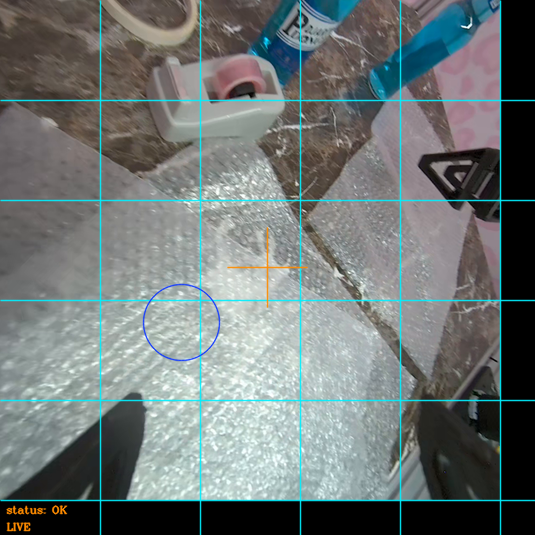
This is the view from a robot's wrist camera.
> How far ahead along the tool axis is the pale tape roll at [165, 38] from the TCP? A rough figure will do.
Around 25 centimeters to go.
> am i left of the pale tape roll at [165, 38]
no
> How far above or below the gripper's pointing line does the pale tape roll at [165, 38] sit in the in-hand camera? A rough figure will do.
I'd say 13 centimeters up.
